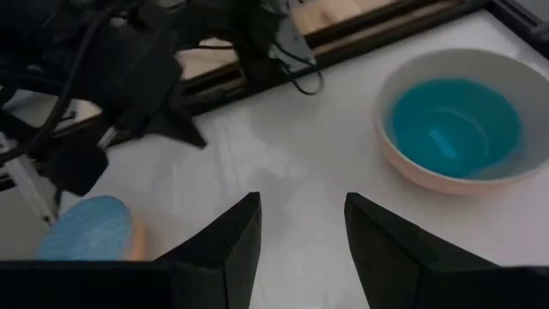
Determine the axial distance between the fingertips and the bowl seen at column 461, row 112. Round it. Reply in plain English.
Depth-wise, along the approach, the bowl lies in front of the fingers by 23 cm.

